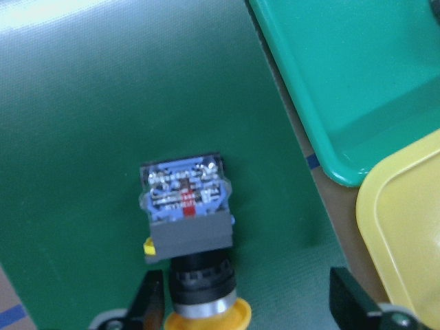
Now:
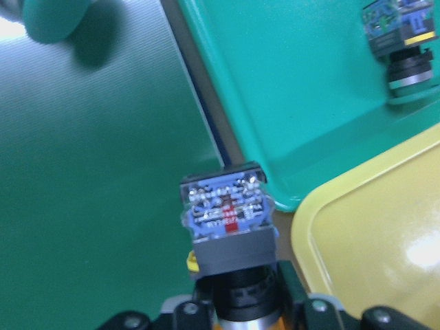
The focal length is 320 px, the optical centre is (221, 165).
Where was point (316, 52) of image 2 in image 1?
[375, 18]
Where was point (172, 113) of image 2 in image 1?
[243, 73]
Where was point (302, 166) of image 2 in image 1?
[362, 139]
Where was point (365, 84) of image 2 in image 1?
[427, 51]
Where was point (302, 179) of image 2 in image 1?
[364, 152]
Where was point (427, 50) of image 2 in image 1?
out of view
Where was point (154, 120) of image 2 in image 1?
[224, 82]
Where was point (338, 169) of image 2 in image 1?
[403, 140]
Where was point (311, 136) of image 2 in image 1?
[370, 108]
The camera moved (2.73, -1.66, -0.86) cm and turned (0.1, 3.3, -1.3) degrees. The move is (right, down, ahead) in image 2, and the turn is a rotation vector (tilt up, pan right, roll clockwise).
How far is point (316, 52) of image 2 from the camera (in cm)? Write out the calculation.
In image 1: (375, 18)
Lens distortion: small
Without the rotation = (375, 18) rotated by (-0.1, -3.3, 1.3) degrees = (356, 26)
Disparity in x = 356 - 316 = 40 px
Pixels from centre = 356 - 221 = 135 px
Depth = (focal length × move right - pixels from centre × move ahead) / disparity = (320 × 2.73 - 135 × (-0.86)) / 40 = (873.6 - (-116.1)) / 40 = 989.7 / 40 = 24.7 cm
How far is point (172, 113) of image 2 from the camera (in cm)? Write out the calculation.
In image 1: (243, 73)
Lens distortion: small
Without the rotation = (243, 73) rotated by (-0.1, -3.3, 1.3) degrees = (227, 74)
Disparity in x = 227 - 172 = 55 px
Pixels from centre = 227 - 221 = 6 px
Depth = (focal length × move right - pixels from centre × move ahead) / disparity = (320 × 2.73 - 6 × (-0.86)) / 55 = (873.6 - (-5.16)) / 55 = 878.76 / 55 = 16.0 cm
